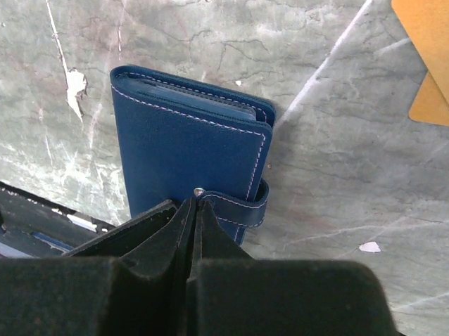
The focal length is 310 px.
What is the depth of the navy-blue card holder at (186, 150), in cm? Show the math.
Actual span: about 6.5 cm
Edges: (118, 137), (262, 172)
Apparent span = sqrt((262 - 118)^2 + (172 - 137)^2) = 148 px
Distance = focal length * actual span / apparent span = 310 * 6.5 / 148 = 13.6 cm
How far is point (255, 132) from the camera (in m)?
0.116
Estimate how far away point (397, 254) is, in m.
0.152
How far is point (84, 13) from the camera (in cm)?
13.2
